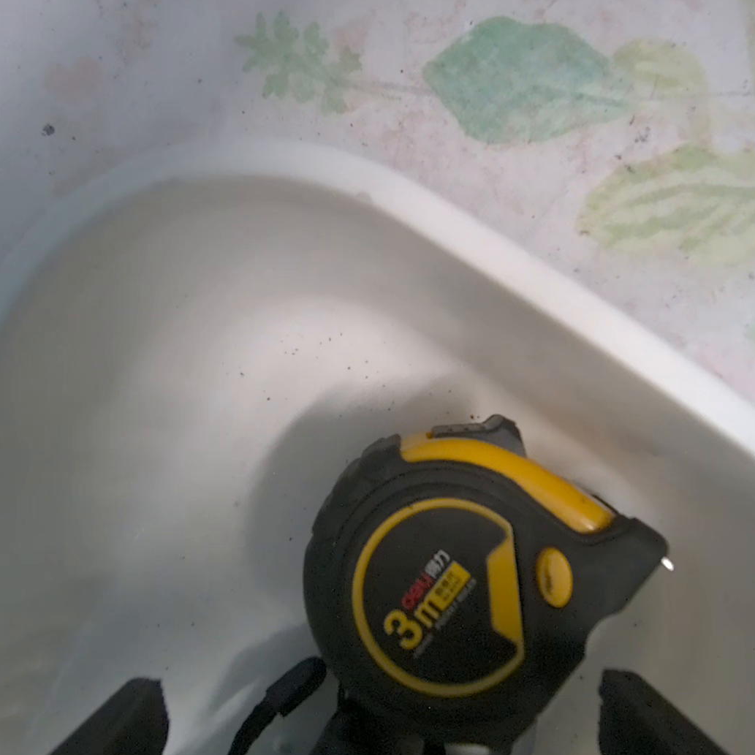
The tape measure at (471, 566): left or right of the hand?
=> My answer: right.
